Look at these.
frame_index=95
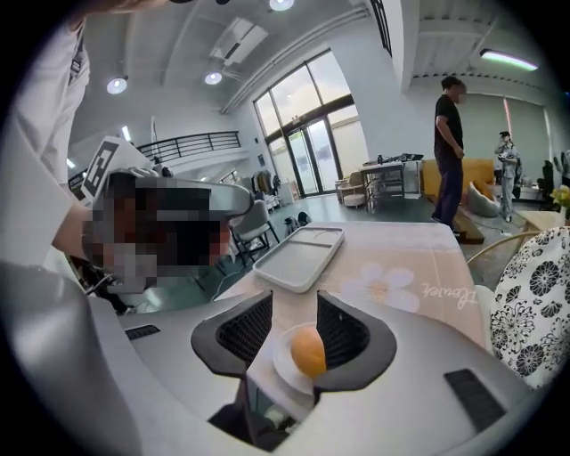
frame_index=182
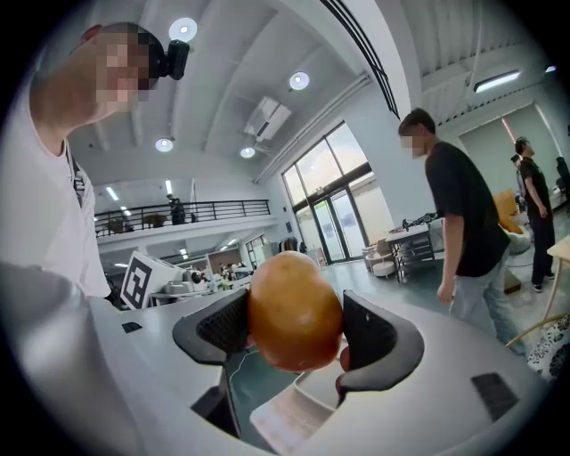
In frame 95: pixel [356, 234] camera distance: 0.47m
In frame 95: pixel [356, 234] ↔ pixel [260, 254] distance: 1.60m
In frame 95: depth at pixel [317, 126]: 3.43m
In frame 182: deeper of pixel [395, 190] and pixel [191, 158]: pixel [191, 158]
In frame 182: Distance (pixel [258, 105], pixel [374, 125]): 3.34m
